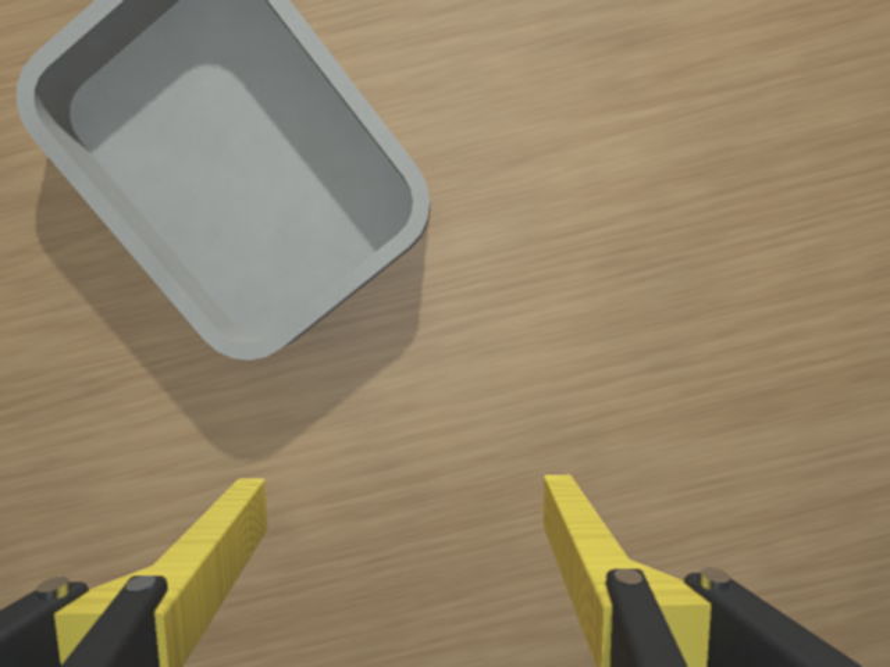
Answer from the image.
In the gripper's frame, where vertically is the tray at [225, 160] compared with the gripper's line of pointing?

10.0 cm up.

In the gripper's frame, where vertically is the spot at [670, 524] compared with the gripper's line of pointing?

4.9 cm down.

In the gripper's frame, where vertically is the spot at [818, 313] compared with the gripper's line of pointing?

4.1 cm up.

From fingertips to the spot at [812, 462], what's the distance?

About 18.5 cm.

